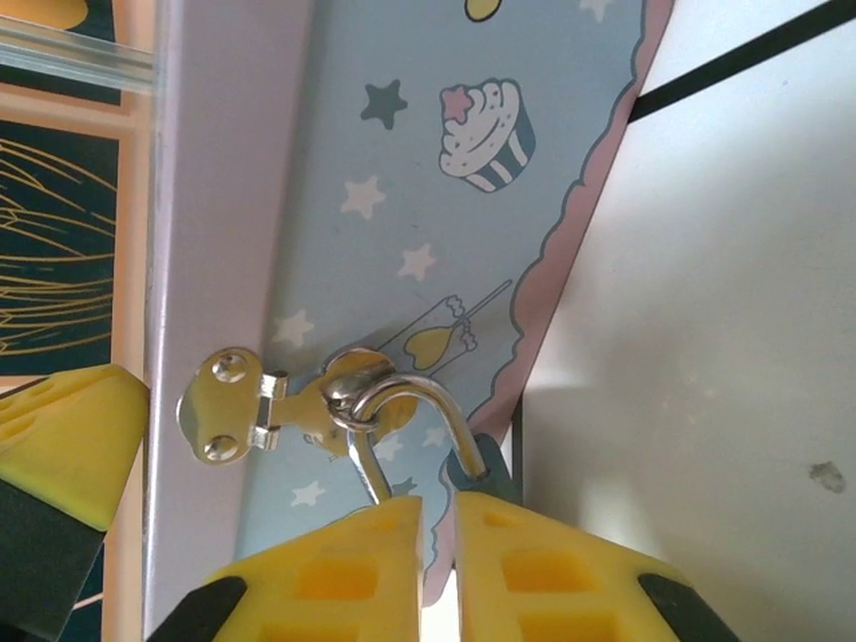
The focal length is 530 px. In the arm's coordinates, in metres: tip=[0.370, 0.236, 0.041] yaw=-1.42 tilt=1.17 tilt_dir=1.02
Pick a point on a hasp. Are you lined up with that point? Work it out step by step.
Hasp: at (238, 404)
Spot straight below the gripper: (566, 506)
Error right in the picture: about -0.009 m
Error up in the picture: about 0.021 m
Picture right, in the arm's axes = (cos(yaw), sin(yaw)) = (cos(-1.42), sin(-1.42)) = (0.150, -0.989)
Picture up, in the arm's axes = (-sin(yaw), cos(yaw)) = (0.989, 0.150)
Move = error right * picture right + error up * picture up = -0.009 * (0.150, -0.989) + 0.021 * (0.989, 0.150) = (0.019, 0.012) m
Goal = tip + move = (0.370, 0.236) + (0.019, 0.012) = (0.389, 0.248) m
Length of the move = sqrt(0.019^2 + 0.012^2) = 0.022 m
Lined up (within 0.02 m)? 0.022 >= 0.02, so no
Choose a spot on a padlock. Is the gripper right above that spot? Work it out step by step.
Padlock: at (408, 385)
Spot straight below the gripper: (566, 506)
Error right in the picture: about 0.000 m
Error up in the picture: about 0.023 m
Picture right, in the arm's axes = (cos(yaw), sin(yaw)) = (cos(-1.42), sin(-1.42)) = (0.150, -0.989)
Picture up, in the arm's axes = (-sin(yaw), cos(yaw)) = (0.989, 0.150)
Move = error right * picture right + error up * picture up = 0.000 * (0.150, -0.989) + 0.023 * (0.989, 0.150) = (0.023, 0.003) m
Goal = tip + move = (0.370, 0.236) + (0.023, 0.003) = (0.393, 0.239) m
Length of the move = sqrt(0.023^2 + 0.003^2) = 0.023 m
Lined up (within 0.02 m)? 0.023 >= 0.02, so no
